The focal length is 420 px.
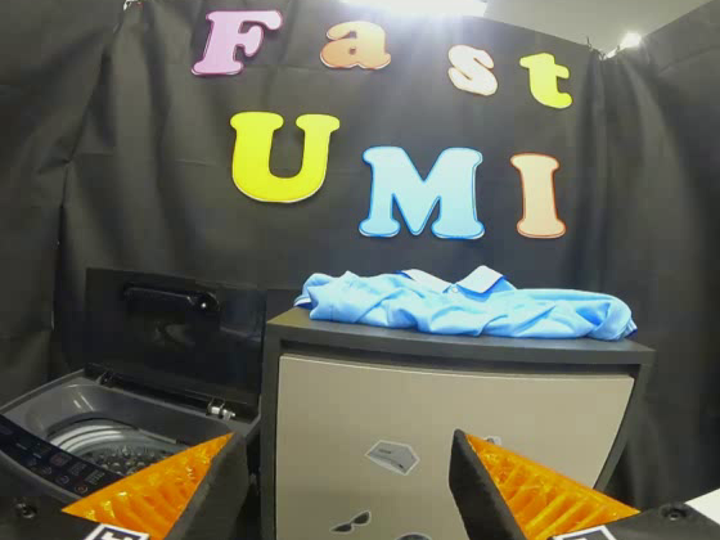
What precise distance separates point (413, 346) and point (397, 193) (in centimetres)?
87.6

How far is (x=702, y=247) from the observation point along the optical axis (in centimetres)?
87.5

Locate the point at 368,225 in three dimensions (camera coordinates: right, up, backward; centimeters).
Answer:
(2.4, 14.4, -118.6)

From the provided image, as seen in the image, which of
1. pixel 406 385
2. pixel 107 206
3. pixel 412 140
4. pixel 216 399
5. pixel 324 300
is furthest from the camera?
pixel 412 140

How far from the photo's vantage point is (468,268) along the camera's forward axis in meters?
1.166

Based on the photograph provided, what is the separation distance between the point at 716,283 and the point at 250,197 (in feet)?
4.398

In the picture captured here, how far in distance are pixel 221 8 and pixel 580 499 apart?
1598 mm

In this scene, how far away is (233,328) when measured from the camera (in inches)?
23.95

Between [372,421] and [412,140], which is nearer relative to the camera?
[372,421]

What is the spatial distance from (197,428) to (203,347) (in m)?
0.148

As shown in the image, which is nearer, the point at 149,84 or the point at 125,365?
the point at 125,365

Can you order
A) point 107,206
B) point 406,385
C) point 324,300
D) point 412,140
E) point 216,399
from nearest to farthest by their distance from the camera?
point 406,385 < point 324,300 < point 216,399 < point 107,206 < point 412,140

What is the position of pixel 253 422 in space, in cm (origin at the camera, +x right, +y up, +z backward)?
(-15.6, -25.6, -56.7)

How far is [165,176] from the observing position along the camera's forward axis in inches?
42.97

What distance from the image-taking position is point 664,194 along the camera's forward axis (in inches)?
39.26

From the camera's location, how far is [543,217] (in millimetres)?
1169

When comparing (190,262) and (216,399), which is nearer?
(216,399)

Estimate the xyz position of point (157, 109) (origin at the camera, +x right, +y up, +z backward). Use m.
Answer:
(-0.605, 0.552, -1.072)

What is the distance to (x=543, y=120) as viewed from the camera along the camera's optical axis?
120.4 centimetres

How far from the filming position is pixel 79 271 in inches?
38.73

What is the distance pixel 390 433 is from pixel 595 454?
0.228m

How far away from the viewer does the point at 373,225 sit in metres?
1.185

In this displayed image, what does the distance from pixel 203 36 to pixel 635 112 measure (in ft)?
4.805
